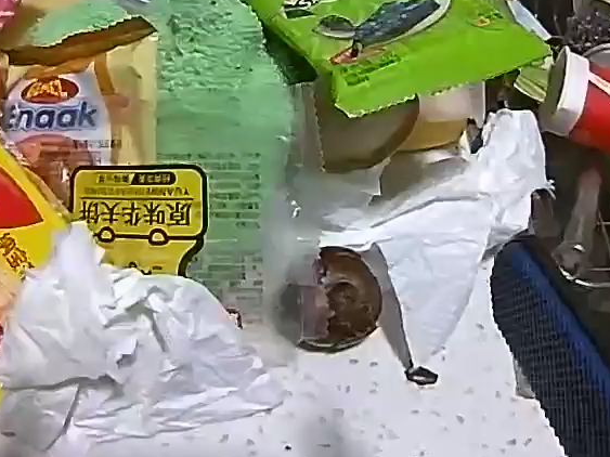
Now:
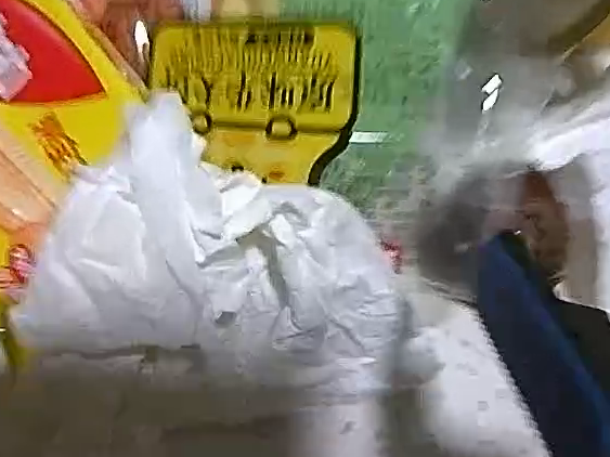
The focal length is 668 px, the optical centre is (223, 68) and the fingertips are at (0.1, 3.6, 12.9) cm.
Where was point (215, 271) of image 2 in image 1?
[115, 330]
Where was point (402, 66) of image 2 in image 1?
[234, 194]
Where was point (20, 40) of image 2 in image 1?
out of view
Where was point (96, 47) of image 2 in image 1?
[34, 187]
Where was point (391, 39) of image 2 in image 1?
[226, 176]
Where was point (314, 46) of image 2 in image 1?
[176, 183]
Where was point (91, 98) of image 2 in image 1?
[33, 223]
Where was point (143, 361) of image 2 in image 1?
[78, 391]
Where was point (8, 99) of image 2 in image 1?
out of view
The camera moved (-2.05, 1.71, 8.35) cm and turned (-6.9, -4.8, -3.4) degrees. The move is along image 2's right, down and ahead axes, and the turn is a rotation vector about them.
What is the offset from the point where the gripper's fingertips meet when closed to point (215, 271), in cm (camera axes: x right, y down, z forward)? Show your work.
In image 1: (115, 330)
Lens distortion: too large to triangulate
Depth ~ 12.7 cm
Right of the camera = (x - centre x) * depth / focal length = (215 - 223) * 12.7 / 668 = -0.2 cm
Down from the camera = (y - centre y) * depth / focal length = (271 - 68) * 12.7 / 668 = 3.9 cm
From the fingertips = (right, down, depth) - fingertips = (-0.2, 3.9, 12.7) - (0.1, 3.6, 12.9) = (-0.3, 0.3, -0.2) cm
If I closed now, would that point be between the fingertips? yes
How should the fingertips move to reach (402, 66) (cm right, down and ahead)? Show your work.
In image 1: (234, 194)
Lens distortion: small
Corrected for the turn = (234, 194) rotated by (6.9, 4.8, 3.4) degrees = (285, 115)
Parallax in x = 285 - 402 = -117 px
Pixels from centre = 285 - 223 = 62 px
Depth = (focal length * move right - pixels from centre * move ahead) / parallax = (668 * (-2.05) - 62 * 8.35) / (-117) = (-1369.4 - 517.7) / (-117) = -1887.1 / (-117) = 16.1 cm
Right of the camera = (x - centre x) * depth / focal length = (402 - 223) * 16.1 / 668 = 4.3 cm
Down from the camera = (y - centre y) * depth / focal length = (66 - 68) * 16.1 / 668 = 0.0 cm
From the fingertips = (right, down, depth) - fingertips = (4.3, 0.0, 16.1) - (0.1, 3.6, 12.9) = (4.2, -3.6, 3.2) cm
If I closed now, would that point be between the fingertips? no
